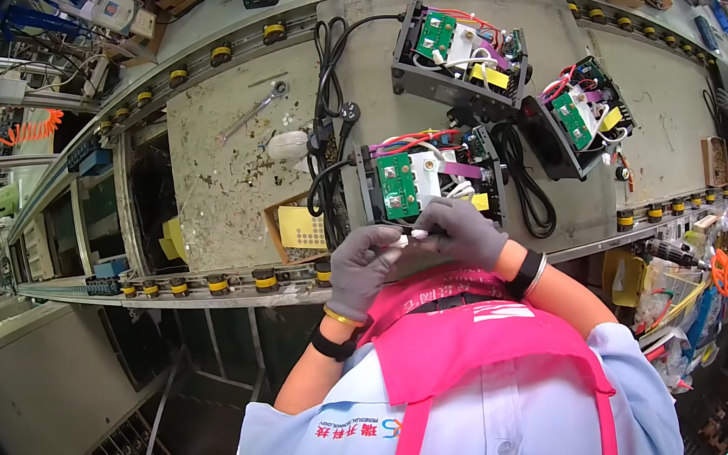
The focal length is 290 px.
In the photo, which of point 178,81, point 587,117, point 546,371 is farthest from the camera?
point 178,81

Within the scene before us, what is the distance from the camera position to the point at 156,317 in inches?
46.96

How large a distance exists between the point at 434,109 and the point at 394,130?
0.095m

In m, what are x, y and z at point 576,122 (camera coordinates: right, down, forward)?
(0.351, -0.175, 0.352)

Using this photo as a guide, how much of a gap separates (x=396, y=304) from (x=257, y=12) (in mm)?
667

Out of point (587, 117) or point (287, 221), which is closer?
point (587, 117)

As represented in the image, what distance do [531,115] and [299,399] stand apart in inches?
21.64

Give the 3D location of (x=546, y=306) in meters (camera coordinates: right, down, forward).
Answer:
(0.222, 0.098, 0.287)

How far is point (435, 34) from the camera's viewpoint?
36.1 cm

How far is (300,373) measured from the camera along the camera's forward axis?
33.3 cm

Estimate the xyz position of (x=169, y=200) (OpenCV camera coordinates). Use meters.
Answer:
(-0.676, -0.091, 0.820)

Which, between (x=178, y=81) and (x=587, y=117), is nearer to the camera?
(x=587, y=117)

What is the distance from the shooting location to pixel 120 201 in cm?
70.5

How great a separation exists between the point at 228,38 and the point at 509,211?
0.737 m

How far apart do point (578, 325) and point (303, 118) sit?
633 millimetres

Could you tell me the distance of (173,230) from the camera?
82.0 centimetres

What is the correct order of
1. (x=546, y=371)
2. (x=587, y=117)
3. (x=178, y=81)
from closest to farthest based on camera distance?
(x=546, y=371) → (x=587, y=117) → (x=178, y=81)

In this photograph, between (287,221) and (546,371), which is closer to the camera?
(546,371)

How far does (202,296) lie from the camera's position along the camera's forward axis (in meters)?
0.615

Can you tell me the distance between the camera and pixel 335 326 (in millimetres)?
337

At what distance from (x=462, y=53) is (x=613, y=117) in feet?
1.010

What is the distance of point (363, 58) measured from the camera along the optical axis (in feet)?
1.556

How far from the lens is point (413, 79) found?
17.62 inches
